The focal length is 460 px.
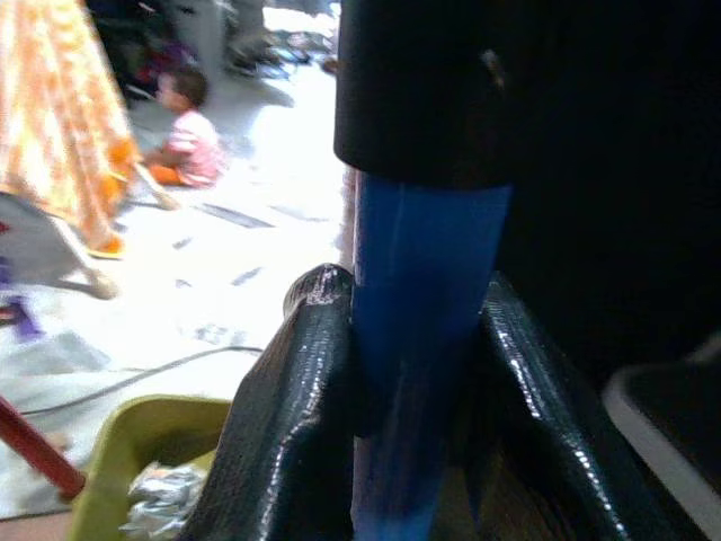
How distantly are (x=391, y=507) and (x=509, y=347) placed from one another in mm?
50

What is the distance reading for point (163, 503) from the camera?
0.601 metres

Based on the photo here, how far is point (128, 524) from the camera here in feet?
1.922

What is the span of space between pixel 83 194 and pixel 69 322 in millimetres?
350

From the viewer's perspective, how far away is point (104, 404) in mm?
971

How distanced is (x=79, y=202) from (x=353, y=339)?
1399 millimetres

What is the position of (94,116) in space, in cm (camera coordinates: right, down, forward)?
(-72.0, -40.2, 123.0)

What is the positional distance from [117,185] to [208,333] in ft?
1.805

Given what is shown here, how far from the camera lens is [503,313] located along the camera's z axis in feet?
0.233

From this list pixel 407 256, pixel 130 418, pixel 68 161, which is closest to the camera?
pixel 407 256

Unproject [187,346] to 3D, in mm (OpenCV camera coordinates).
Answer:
(-429, 202, 1131)

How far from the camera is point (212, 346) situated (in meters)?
1.140

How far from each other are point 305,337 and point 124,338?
1.221 m

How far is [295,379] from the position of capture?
0.061m

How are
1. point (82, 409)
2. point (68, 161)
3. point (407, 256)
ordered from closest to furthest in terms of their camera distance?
1. point (407, 256)
2. point (82, 409)
3. point (68, 161)

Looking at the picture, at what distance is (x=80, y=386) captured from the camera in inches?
39.42

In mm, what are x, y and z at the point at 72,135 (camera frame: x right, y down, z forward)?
(-749, -337, 1184)

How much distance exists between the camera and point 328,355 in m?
0.066

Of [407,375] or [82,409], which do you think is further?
[82,409]

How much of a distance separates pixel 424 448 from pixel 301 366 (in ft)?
0.106

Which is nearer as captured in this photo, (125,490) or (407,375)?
(407,375)

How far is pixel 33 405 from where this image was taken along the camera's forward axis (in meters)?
0.953

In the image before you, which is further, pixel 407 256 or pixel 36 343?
pixel 36 343
